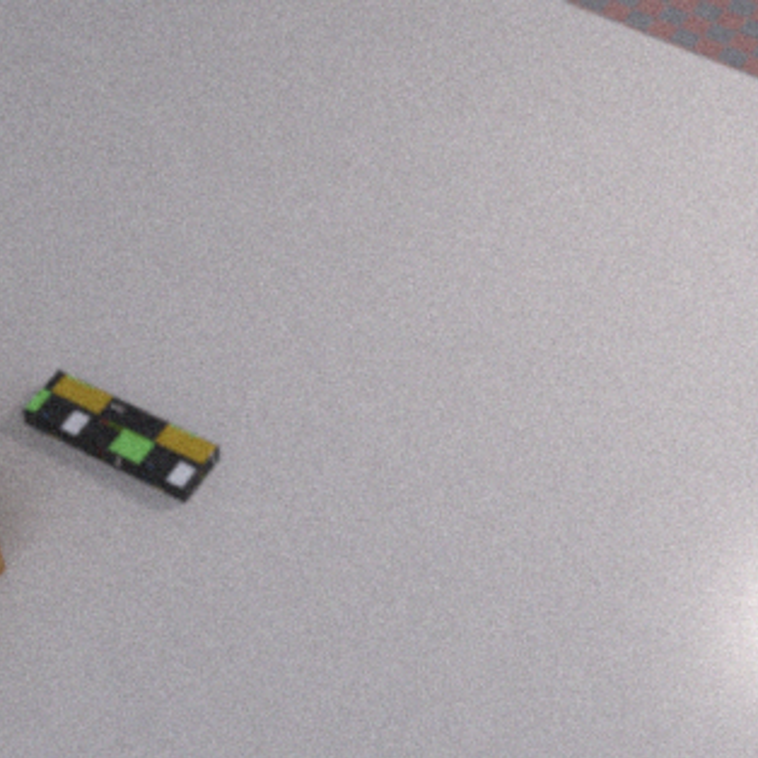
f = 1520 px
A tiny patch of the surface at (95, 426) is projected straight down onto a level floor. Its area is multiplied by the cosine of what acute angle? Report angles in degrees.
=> 0
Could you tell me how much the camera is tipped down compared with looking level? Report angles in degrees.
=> 50
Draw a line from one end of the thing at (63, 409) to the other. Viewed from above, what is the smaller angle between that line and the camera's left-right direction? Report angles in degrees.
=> 29
